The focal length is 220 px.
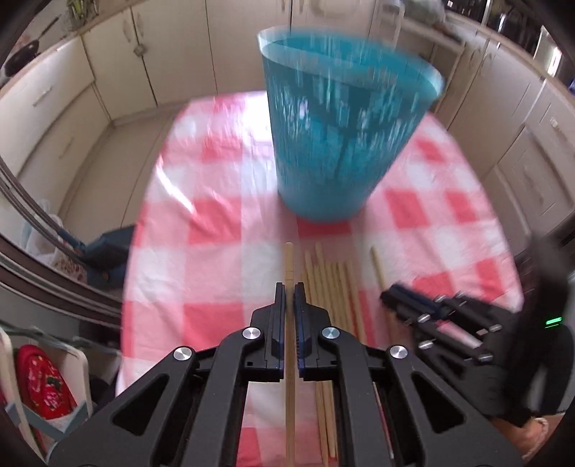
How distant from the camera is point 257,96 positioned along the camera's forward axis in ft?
1.098

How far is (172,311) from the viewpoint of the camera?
17.0 cm

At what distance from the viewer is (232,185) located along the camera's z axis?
24.0 cm

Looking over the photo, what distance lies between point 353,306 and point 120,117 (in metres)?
1.526

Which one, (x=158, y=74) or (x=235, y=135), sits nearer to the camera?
(x=235, y=135)

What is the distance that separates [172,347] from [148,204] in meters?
0.160

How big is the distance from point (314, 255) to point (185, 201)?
0.493 ft

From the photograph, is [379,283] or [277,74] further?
[379,283]

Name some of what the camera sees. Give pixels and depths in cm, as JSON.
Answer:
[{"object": "desk", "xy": [216, 215], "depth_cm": 22.0}]

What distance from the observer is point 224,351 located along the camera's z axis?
0.067 metres

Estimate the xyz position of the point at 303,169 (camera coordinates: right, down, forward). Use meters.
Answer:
(0.013, -0.048, 0.160)

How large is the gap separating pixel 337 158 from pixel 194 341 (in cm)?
17.9

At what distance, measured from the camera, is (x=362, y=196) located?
0.183 metres

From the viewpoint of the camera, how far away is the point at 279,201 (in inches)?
9.18

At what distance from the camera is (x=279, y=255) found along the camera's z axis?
0.670 ft

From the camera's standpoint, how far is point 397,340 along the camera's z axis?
16.6cm

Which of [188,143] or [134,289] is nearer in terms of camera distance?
[134,289]

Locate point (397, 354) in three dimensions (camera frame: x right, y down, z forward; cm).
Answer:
(3.8, 4.2, 6.1)
